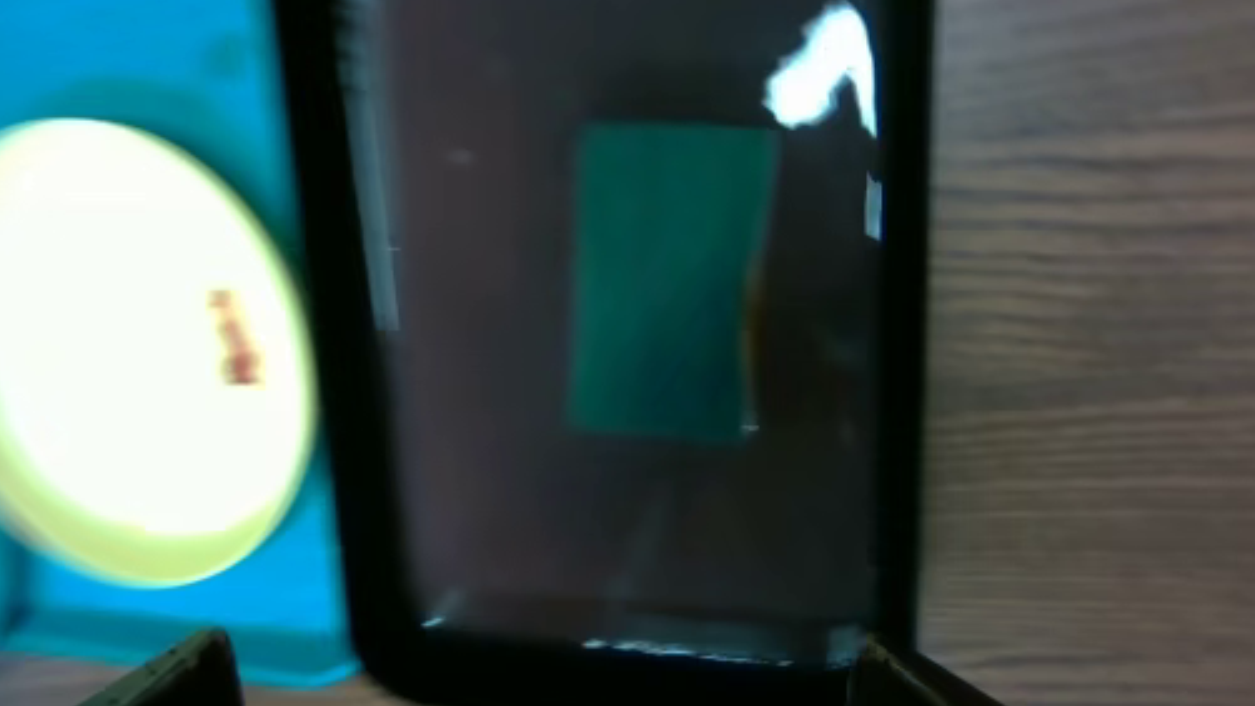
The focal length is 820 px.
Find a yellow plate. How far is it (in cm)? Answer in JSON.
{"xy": [108, 341], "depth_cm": 33.6}
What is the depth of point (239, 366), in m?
0.320
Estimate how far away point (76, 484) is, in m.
0.358
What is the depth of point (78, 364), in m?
0.343
